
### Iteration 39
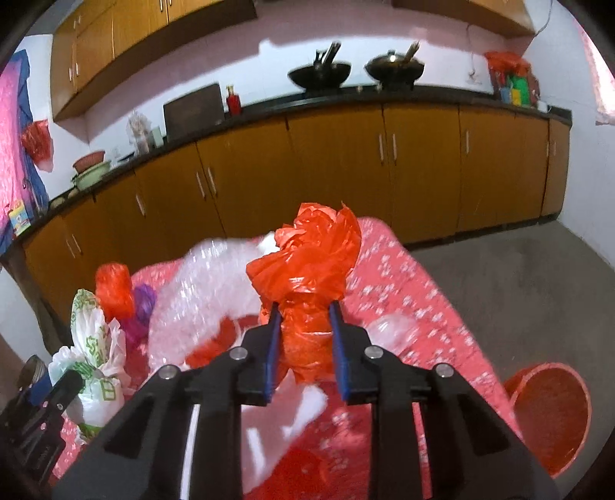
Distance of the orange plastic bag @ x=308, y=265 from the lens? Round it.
0.12 metres

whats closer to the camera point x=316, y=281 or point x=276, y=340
Point x=276, y=340

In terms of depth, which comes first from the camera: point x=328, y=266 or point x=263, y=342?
Point x=263, y=342


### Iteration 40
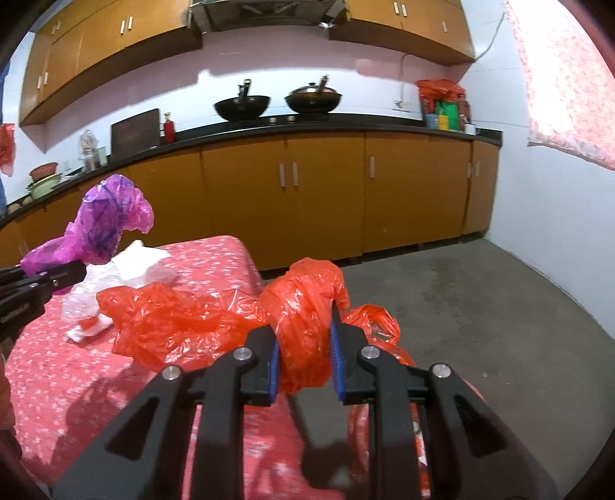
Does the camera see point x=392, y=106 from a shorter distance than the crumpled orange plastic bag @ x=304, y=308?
No

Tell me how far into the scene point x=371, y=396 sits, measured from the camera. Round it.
0.06 metres

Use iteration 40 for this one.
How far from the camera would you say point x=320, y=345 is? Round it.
0.10 metres

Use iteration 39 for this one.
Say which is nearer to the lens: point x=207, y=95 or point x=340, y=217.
Point x=340, y=217


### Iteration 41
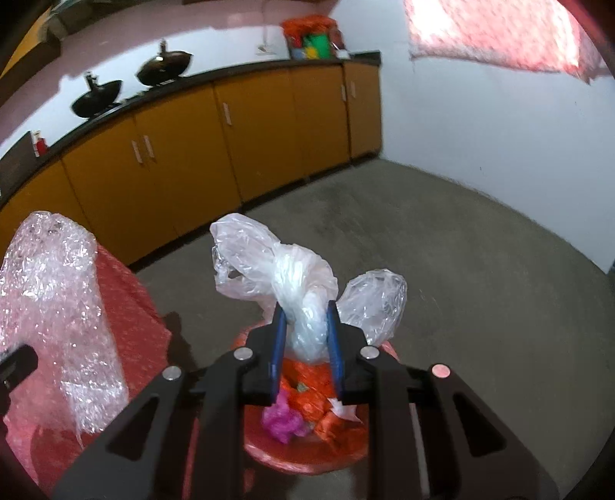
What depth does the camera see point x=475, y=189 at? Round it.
1.20 metres

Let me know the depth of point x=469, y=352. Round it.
0.52 metres


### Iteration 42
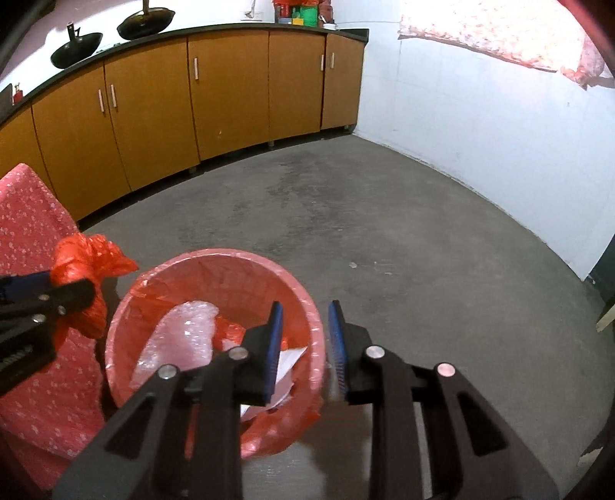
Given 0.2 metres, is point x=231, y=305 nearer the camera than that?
No

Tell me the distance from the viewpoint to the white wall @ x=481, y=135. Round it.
0.93 metres


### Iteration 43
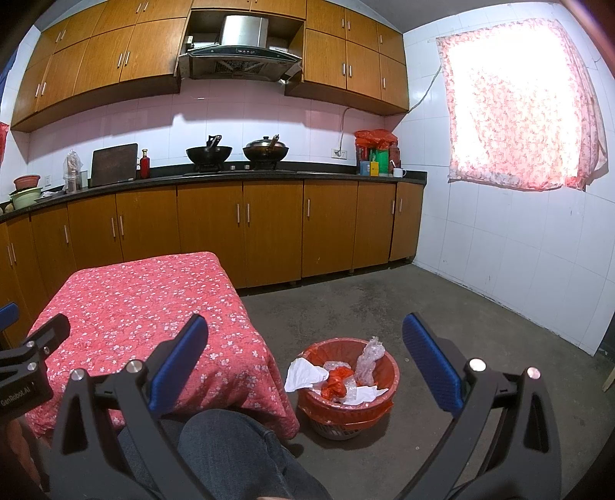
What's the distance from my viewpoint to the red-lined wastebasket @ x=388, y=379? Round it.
0.58 metres

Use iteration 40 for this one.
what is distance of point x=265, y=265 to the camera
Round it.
1.21 metres

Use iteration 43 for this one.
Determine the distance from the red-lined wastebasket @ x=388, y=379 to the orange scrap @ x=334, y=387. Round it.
0.16 metres

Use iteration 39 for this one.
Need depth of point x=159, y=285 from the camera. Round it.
0.37 metres

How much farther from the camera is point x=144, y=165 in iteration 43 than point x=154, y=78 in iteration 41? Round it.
0.59 metres

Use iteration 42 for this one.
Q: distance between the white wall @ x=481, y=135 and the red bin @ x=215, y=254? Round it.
1.43 metres

